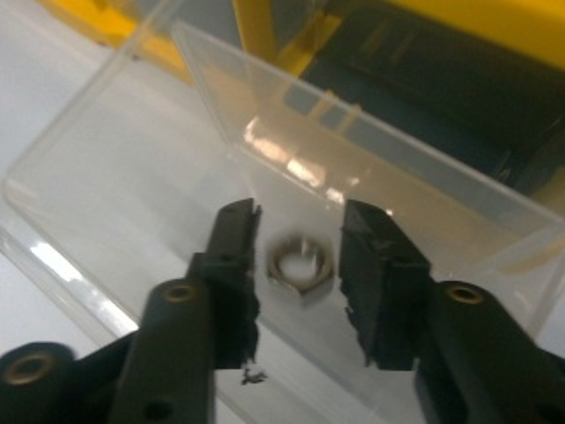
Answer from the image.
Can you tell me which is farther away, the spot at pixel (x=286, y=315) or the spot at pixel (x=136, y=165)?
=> The spot at pixel (x=136, y=165).
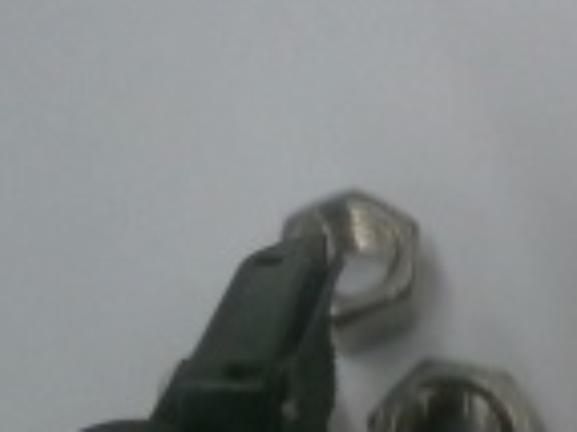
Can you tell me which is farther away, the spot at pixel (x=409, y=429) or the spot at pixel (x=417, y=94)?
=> The spot at pixel (x=417, y=94).
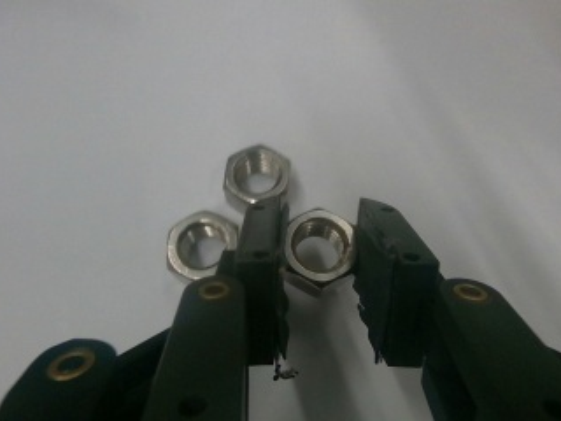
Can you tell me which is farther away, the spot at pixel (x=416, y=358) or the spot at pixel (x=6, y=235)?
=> The spot at pixel (x=6, y=235).
